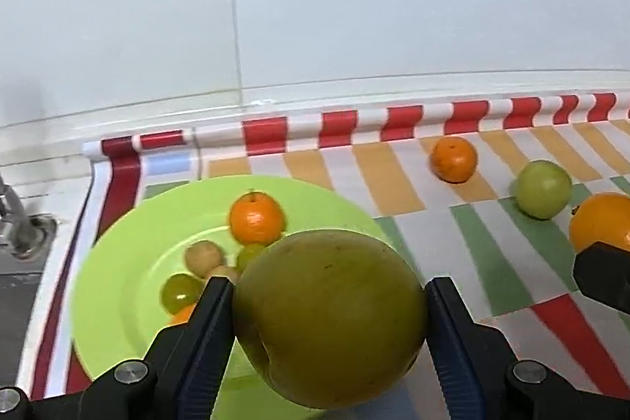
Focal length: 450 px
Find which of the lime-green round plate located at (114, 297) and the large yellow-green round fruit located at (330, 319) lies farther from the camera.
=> lime-green round plate
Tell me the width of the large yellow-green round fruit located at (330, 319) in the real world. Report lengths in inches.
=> 1.9
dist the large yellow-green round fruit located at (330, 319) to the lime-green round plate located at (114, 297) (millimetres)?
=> 230
